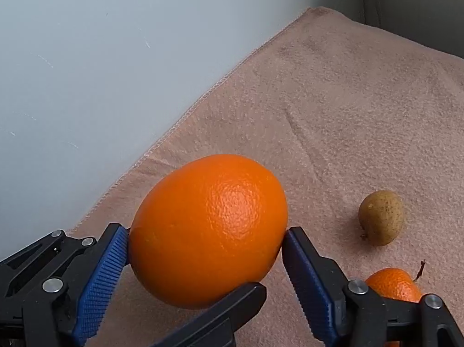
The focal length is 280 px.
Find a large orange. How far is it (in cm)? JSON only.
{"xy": [206, 233], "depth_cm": 9.8}
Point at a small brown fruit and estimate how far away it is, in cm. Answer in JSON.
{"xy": [382, 210], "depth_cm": 12.2}
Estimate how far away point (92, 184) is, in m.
0.21
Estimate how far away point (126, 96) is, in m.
0.20
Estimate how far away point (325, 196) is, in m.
0.16
